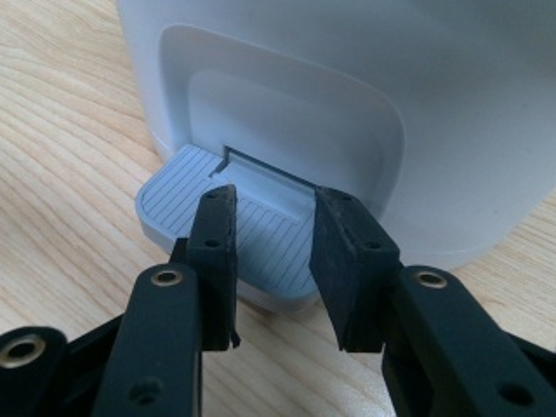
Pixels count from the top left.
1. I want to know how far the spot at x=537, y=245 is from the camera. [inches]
6.2 inches.
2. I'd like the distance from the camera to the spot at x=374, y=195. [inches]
3.9 inches.
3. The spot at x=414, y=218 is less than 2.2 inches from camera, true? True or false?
False.
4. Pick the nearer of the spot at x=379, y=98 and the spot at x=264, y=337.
The spot at x=379, y=98.
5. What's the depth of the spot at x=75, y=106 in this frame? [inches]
7.5 inches.
